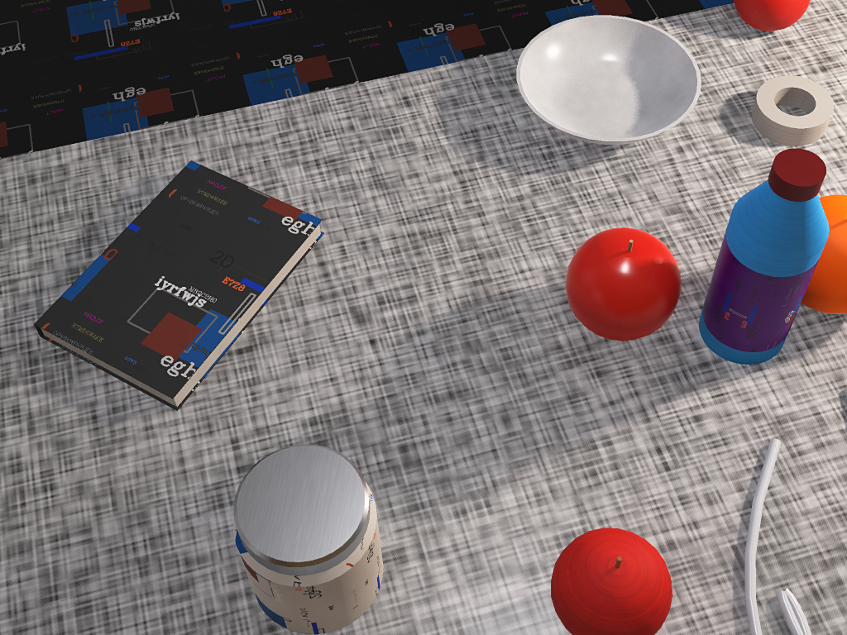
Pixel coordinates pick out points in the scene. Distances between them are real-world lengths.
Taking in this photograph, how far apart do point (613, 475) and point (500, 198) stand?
0.800 feet

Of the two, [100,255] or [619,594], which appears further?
[100,255]

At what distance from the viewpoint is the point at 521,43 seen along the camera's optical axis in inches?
89.10

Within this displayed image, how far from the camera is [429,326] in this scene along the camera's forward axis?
791mm

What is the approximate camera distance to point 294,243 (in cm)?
81.6

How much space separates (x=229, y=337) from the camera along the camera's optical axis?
78.1 centimetres

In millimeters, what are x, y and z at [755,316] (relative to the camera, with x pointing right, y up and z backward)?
(211, 1, -722)

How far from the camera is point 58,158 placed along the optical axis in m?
0.893

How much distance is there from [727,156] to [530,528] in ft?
1.162

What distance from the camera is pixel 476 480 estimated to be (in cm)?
72.0

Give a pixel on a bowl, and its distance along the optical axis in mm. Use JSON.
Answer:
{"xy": [608, 79], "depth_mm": 925}

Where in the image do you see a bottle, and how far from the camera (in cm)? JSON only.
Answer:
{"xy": [766, 261], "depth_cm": 68.0}

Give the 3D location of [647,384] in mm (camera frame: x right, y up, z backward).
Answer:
(149, -45, -759)

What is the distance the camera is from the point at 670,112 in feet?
2.917

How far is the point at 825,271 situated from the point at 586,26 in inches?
12.25

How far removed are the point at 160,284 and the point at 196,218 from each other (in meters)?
0.063

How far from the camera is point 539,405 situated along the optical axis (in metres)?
0.751

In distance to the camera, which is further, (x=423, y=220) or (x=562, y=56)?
(x=562, y=56)

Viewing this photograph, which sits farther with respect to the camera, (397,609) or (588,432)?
(588,432)
